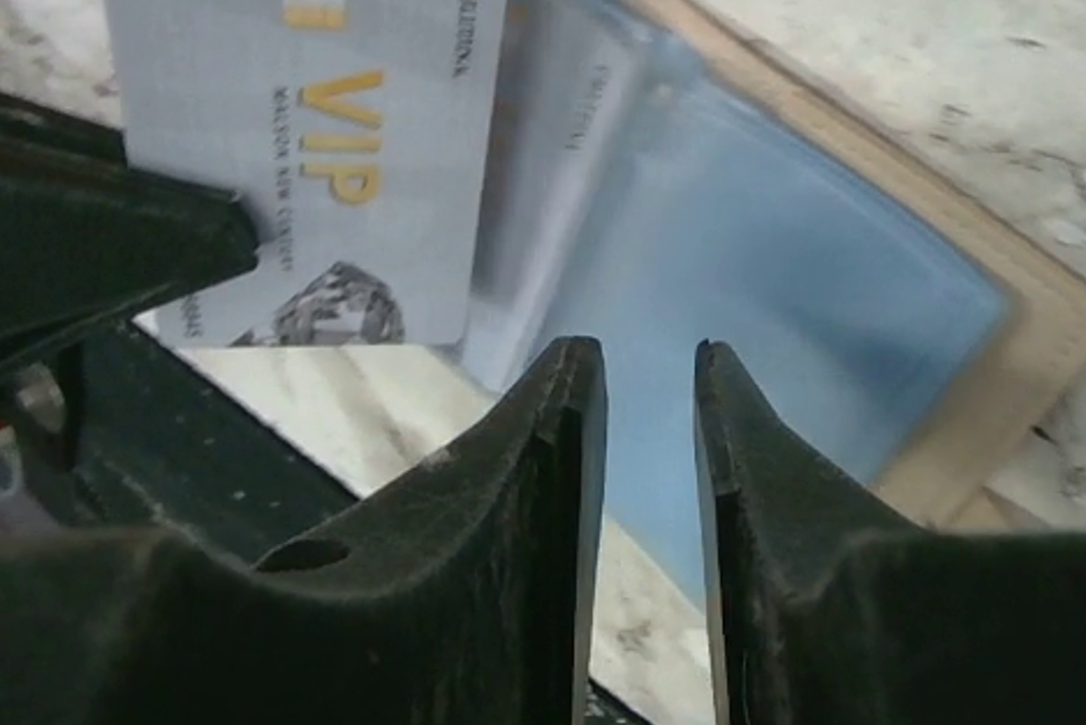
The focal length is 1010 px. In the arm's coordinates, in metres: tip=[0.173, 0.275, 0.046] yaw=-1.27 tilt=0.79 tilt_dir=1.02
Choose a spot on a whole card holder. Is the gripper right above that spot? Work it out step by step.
Whole card holder: at (707, 214)
Going straight down, the gripper lands at: (756, 293)
Error right in the picture ≈ -0.010 m
Error up in the picture ≈ 0.012 m
Picture right, in the arm's axes = (cos(yaw), sin(yaw)) = (cos(-1.27), sin(-1.27)) = (0.296, -0.955)
Picture up, in the arm's axes = (-sin(yaw), cos(yaw)) = (0.955, 0.296)
Move = error right × picture right + error up × picture up = -0.010 × (0.296, -0.955) + 0.012 × (0.955, 0.296) = (0.009, 0.013) m
Target = tip + move = (0.173, 0.275) + (0.009, 0.013) = (0.182, 0.288) m
Distance to move = √(0.009² + 0.013²) = 0.016 m
Lined up (within 0.02 m)? 0.016 < 0.02, so yes
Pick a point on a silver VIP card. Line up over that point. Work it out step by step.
Silver VIP card: at (304, 35)
Going straight down, the gripper lands at: (756, 293)
Error right in the picture ≈ -0.044 m
Error up in the picture ≈ 0.047 m
Picture right, in the arm's axes = (cos(yaw), sin(yaw)) = (cos(-1.27), sin(-1.27)) = (0.296, -0.955)
Picture up, in the arm's axes = (-sin(yaw), cos(yaw)) = (0.955, 0.296)
Move = error right × picture right + error up × picture up = -0.044 × (0.296, -0.955) + 0.047 × (0.955, 0.296) = (0.032, 0.056) m
Target = tip + move = (0.173, 0.275) + (0.032, 0.056) = (0.205, 0.331) m
Distance to move = √(0.032² + 0.056²) = 0.064 m
Lined up to begin with (within 0.02 m)? 0.064 ≥ 0.02, so no
